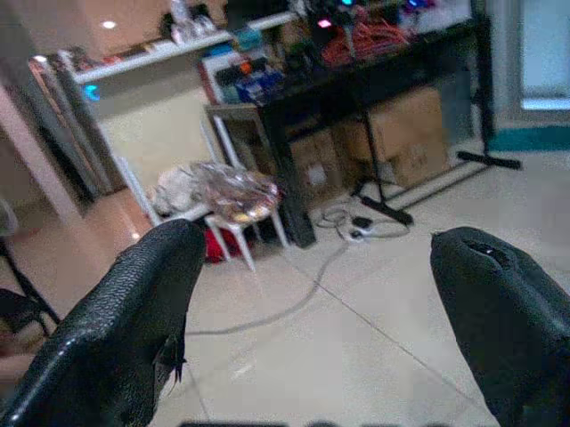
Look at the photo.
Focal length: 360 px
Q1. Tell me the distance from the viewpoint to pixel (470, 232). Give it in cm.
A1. 9.3 centimetres.

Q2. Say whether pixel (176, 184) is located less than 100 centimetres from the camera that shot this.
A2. No.

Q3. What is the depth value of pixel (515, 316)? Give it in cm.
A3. 6.7 centimetres.

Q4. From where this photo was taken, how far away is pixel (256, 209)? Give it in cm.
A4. 149.6 centimetres.

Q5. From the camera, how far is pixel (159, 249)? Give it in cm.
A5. 7.8 centimetres.

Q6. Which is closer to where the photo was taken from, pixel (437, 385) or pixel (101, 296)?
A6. Pixel (101, 296).

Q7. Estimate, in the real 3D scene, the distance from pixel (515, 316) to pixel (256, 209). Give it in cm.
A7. 143.9 centimetres.

